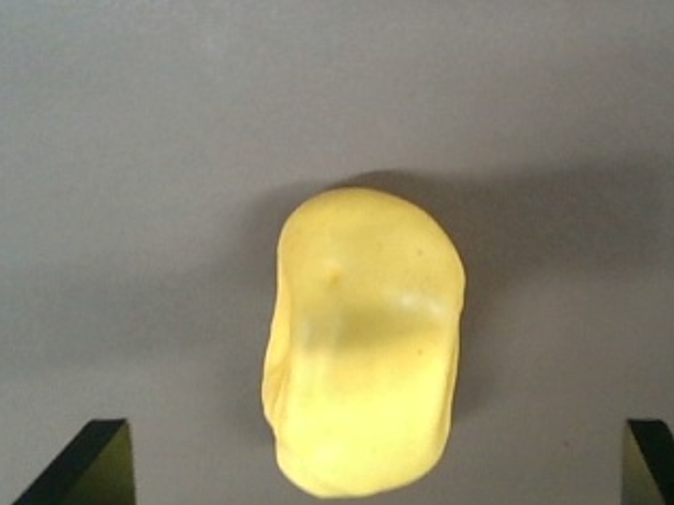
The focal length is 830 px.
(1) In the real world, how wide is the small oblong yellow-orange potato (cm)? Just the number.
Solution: 5.2
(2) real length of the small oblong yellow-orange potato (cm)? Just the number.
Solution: 8.6
